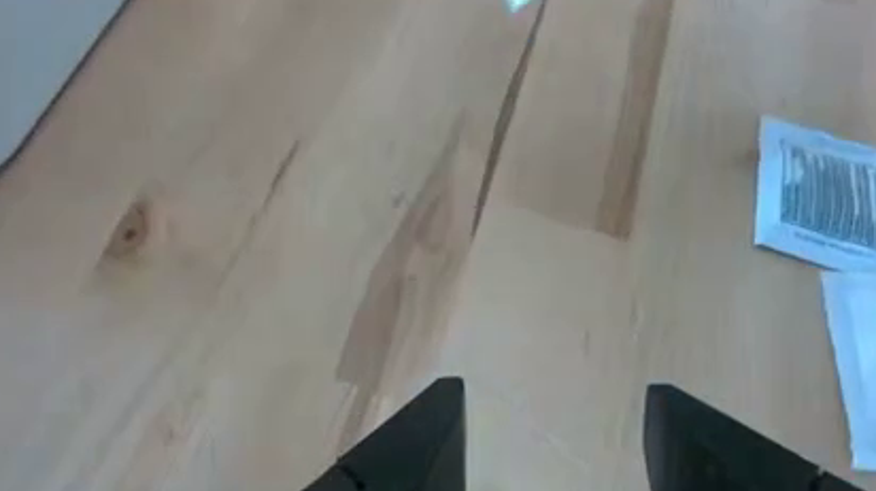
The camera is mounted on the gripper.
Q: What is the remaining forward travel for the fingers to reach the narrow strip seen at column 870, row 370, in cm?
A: roughly 8cm
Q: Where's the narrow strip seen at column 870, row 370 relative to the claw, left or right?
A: right
